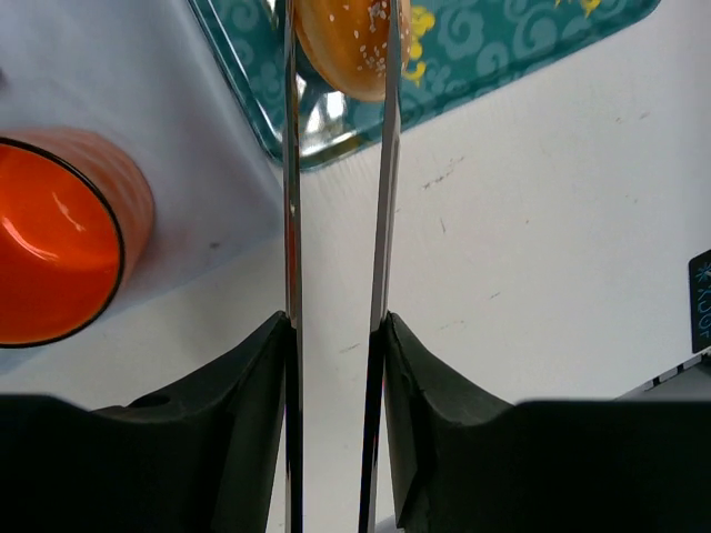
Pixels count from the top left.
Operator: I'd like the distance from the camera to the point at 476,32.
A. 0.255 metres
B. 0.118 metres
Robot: A
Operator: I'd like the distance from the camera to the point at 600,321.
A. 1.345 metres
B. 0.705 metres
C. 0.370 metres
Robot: C
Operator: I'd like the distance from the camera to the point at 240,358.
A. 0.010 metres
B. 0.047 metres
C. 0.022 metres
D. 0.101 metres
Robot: D
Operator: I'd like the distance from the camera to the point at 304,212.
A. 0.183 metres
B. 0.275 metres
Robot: B
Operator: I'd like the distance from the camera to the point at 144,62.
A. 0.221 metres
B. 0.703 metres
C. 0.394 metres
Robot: A
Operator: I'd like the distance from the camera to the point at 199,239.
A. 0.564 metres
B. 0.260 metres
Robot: B
